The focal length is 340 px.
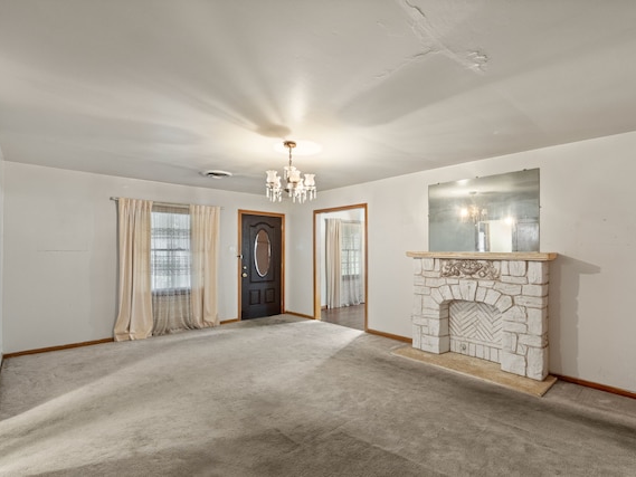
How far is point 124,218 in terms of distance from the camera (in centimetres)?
515

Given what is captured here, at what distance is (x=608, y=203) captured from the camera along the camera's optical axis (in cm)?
316

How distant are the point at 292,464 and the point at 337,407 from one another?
2.68ft

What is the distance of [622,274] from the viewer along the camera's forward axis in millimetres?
3069

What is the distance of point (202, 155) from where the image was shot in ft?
13.0

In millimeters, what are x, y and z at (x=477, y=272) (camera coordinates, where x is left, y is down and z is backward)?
(-1870, 391, -3895)

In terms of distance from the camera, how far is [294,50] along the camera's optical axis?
187 cm

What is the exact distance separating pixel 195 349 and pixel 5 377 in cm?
188

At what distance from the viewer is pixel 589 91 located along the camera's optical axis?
7.39ft

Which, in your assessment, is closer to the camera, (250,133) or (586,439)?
(586,439)

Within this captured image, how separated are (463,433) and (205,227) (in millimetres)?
4862

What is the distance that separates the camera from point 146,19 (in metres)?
1.64

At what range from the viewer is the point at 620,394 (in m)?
3.05

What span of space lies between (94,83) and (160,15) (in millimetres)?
979

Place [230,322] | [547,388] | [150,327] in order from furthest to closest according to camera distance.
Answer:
[230,322], [150,327], [547,388]

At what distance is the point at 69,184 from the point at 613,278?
21.4ft

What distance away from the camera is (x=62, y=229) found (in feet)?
15.6

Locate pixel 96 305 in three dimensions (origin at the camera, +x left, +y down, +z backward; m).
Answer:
(3.15, 0.96, -4.99)

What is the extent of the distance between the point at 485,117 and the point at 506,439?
97.1 inches

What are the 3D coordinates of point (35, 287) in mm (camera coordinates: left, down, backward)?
(3629, 632, -4533)

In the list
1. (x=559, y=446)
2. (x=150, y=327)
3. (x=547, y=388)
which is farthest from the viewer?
(x=150, y=327)

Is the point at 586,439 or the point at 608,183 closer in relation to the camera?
the point at 586,439

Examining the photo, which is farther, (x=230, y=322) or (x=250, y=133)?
(x=230, y=322)
